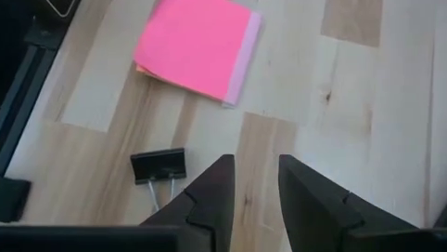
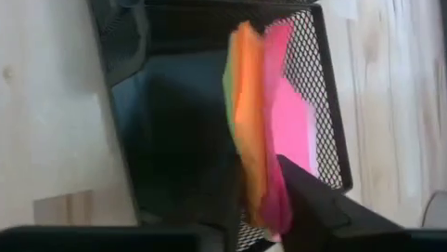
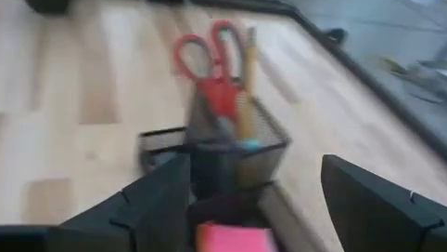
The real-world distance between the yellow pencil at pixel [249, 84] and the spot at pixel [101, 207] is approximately 0.249 m.
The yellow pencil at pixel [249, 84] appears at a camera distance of 0.303 m.
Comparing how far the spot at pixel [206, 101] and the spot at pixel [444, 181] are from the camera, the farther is the spot at pixel [444, 181].
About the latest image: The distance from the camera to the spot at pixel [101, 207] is 0.067 m.
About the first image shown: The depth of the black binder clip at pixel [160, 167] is 0.191 m.
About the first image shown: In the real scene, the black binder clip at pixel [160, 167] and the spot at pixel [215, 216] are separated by 0.133 m, point to point.
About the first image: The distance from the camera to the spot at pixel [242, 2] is 0.233 m.
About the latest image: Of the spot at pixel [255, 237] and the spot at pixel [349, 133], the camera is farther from the spot at pixel [349, 133].
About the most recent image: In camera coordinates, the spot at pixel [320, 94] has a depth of 0.554 m.
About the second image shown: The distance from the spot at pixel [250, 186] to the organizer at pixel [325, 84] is 0.089 m.
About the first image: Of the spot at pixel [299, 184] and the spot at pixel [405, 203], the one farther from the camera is the spot at pixel [405, 203].
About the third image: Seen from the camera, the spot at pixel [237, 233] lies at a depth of 0.271 m.
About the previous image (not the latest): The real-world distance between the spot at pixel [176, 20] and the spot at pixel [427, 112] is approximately 0.365 m.
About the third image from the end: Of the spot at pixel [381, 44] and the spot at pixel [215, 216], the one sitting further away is the spot at pixel [381, 44].
